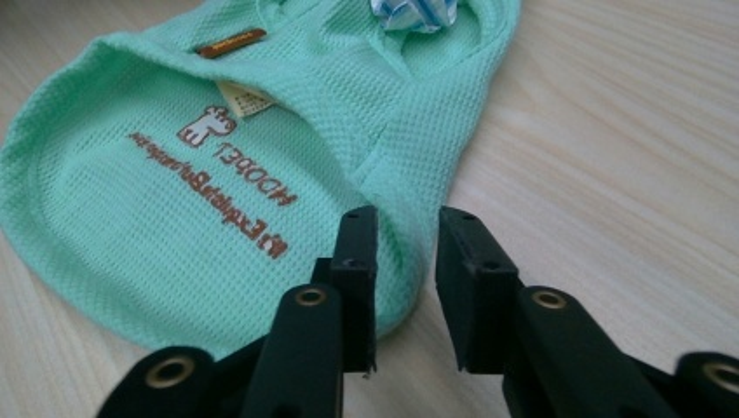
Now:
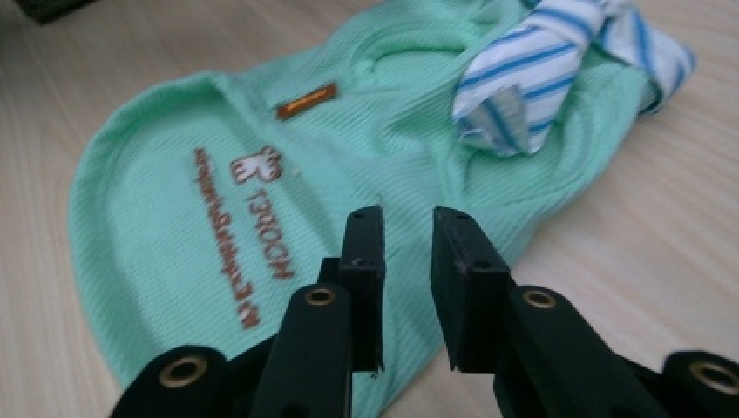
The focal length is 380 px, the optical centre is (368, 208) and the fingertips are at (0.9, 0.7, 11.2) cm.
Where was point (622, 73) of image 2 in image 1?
out of view
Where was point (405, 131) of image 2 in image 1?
[340, 31]
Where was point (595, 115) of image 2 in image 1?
out of view
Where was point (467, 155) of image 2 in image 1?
[399, 46]
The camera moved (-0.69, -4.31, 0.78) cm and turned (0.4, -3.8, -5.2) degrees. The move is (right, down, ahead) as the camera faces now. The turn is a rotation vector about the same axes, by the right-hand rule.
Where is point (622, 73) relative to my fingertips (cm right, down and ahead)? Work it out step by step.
In image 1: out of view, so can't triangulate
Estimated depth ≈ 14.6 cm
Right of the camera ≈ 9.9 cm
Down from the camera ≈ -5.3 cm
From the fingertips = (right, down, depth) − fingertips = (9.9, -5.3, 14.6) − (0.9, 0.7, 11.2) = (9.0, -6.0, 3.4) cm
Between the fingers? no
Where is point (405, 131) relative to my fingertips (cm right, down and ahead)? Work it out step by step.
In image 1: (340, 31)
Lens distortion: small
Without the rotation = (340, 31) rotated by (-0.4, 3.8, 5.2) degrees = (381, 34)
Shift in y = 34 − 131 = -97 px
Pixels from centre = 34 − 208 = -174 px
Depth = (focal length × move down − pixels from centre × move ahead) / shift = (380 × (-4.31) − (-174) × 0.78) / (-97) = (-1637.8 − (-135.72)) / (-97) = -1502.08 / (-97) = 15.5 cm
Right of the camera = (x − centre x) × depth / focal length = (405 − 368) × 15.5 / 380 = 1.5 cm
Down from the camera = (y − centre y) × depth / focal length = (131 − 208) × 15.5 / 380 = -3.1 cm
From the fingertips = (right, down, depth) − fingertips = (1.5, -3.1, 15.5) − (0.9, 0.7, 11.2) = (0.6, -3.8, 4.3) cm
Between the fingers? no
